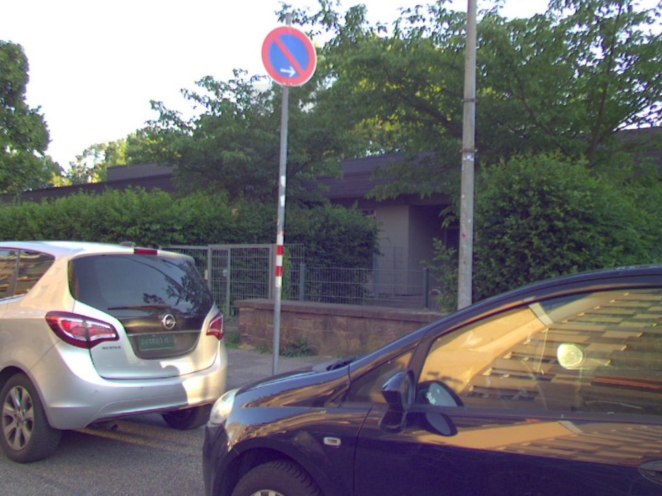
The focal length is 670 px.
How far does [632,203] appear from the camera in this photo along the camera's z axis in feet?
26.1

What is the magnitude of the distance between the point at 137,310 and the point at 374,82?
9.31 metres

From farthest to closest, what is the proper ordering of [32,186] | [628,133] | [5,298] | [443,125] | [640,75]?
[32,186], [443,125], [628,133], [640,75], [5,298]

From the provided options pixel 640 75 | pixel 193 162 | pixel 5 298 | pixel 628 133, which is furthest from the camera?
pixel 193 162

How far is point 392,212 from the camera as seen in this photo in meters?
20.7

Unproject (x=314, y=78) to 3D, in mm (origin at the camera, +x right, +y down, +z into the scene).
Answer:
(-173, -1617, 6534)

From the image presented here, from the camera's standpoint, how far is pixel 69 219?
45.8 feet

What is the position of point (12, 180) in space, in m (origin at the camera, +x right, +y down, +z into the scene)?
(-11.72, -2.41, 24.12)

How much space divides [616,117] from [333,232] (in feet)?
24.0

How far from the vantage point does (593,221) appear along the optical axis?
8140 mm

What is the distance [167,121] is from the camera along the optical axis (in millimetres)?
16754

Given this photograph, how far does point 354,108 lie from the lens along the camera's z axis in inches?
462

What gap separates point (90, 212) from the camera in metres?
13.2

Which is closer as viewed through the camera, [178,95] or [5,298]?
[5,298]

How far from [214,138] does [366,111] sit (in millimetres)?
5952

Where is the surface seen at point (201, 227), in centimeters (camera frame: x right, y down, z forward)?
(-254, -38, 1301)

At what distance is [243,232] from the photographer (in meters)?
13.9

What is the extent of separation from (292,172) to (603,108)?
25.9 feet

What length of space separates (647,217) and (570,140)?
162 centimetres

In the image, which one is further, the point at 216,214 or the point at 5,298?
the point at 216,214

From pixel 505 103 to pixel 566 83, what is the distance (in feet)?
5.35

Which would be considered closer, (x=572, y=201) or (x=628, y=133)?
(x=572, y=201)

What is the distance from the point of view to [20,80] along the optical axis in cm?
2347
